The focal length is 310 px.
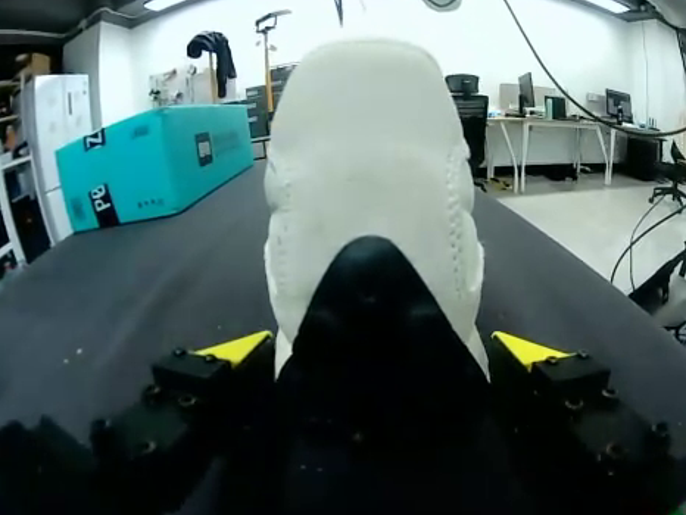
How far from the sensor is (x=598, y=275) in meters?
0.154

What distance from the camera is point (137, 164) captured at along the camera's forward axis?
0.365 m

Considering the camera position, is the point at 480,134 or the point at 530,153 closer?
the point at 480,134

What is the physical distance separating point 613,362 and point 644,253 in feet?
7.573

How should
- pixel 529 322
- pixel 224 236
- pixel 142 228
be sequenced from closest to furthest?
1. pixel 529 322
2. pixel 224 236
3. pixel 142 228

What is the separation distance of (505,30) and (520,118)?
117.9 centimetres

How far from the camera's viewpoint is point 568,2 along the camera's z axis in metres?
2.029

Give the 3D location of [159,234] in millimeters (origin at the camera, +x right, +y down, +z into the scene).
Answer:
(-228, -23, 335)

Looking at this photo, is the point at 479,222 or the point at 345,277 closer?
the point at 345,277

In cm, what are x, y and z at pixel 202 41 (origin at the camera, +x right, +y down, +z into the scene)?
(-125.4, -175.1, 194.7)

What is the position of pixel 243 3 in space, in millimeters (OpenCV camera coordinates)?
(-1167, -2632, 2352)

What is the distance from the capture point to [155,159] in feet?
1.195

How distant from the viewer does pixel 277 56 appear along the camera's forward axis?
2641mm

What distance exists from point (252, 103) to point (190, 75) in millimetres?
1049

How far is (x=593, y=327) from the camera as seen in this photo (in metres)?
0.117

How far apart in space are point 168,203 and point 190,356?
0.396m

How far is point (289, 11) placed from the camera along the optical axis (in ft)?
6.316

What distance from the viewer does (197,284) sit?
0.214m

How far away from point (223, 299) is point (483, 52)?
3596 millimetres

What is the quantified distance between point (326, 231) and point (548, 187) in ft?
11.590

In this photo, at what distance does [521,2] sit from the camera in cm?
215.5

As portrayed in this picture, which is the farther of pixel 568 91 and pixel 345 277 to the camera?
pixel 568 91

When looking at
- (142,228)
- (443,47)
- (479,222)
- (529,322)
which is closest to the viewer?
(529,322)
